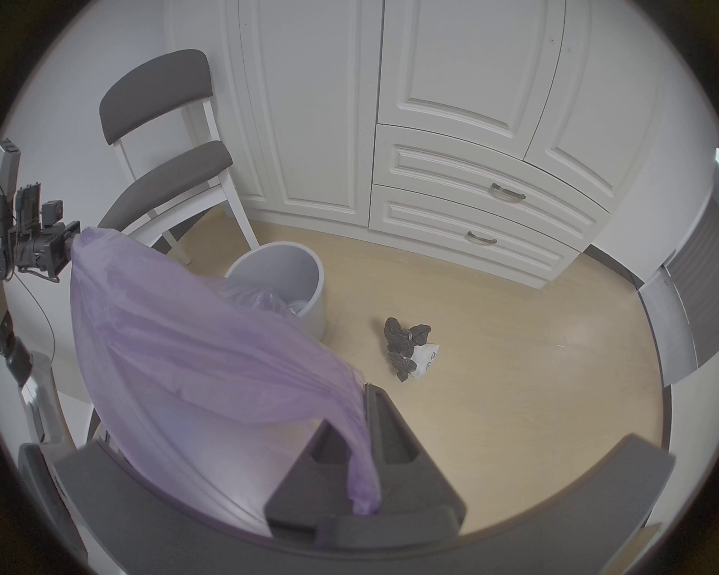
camera proximity pixel x=210, y=253 vs pixel x=248, y=132: pixel x=248, y=132
viewer distance to pixel x=538, y=268: 59 centimetres
pixel x=353, y=219 depth value: 70 centimetres
camera-to-pixel x=539, y=298 distance: 66 centimetres
pixel x=248, y=132 → pixel x=398, y=266 length: 72 centimetres
camera-to-pixel x=312, y=178 distance: 60 centimetres
